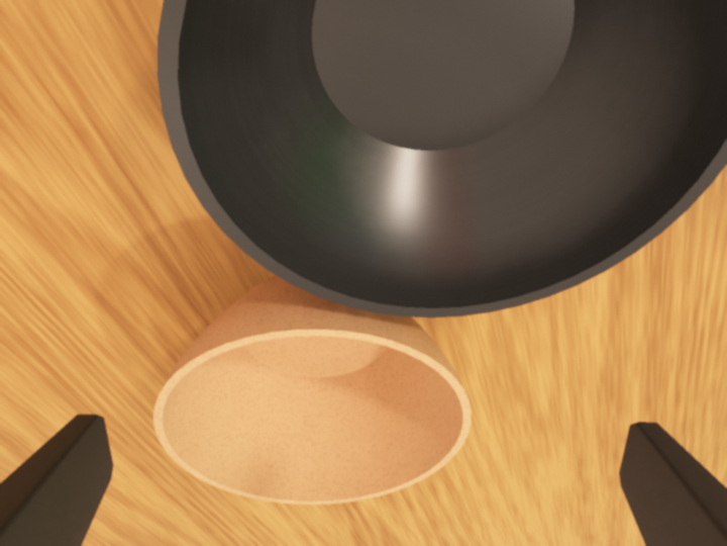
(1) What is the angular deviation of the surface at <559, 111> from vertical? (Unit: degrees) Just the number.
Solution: 47
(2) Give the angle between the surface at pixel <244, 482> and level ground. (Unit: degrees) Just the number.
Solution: 79
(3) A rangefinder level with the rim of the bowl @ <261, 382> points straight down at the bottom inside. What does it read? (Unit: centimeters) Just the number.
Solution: 5.4
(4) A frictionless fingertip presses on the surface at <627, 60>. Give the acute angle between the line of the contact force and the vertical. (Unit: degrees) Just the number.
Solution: 48
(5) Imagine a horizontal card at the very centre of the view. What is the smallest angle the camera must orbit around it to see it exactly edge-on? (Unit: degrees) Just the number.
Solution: 46
